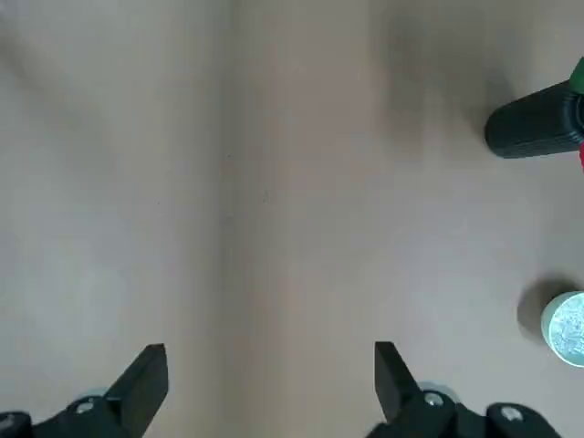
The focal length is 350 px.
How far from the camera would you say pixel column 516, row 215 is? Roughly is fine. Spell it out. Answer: sixty-four centimetres
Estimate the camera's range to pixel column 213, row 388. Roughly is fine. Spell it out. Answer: sixty-seven centimetres
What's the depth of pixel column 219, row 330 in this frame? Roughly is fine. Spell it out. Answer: sixty-six centimetres
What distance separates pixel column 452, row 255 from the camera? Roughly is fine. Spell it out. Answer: sixty-five centimetres
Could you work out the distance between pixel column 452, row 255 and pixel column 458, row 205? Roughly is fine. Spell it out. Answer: nine centimetres
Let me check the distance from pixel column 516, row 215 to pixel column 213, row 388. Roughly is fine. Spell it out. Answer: sixty-five centimetres
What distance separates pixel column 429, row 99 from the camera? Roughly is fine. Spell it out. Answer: sixty-three centimetres
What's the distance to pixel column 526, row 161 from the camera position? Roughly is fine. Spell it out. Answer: sixty-three centimetres
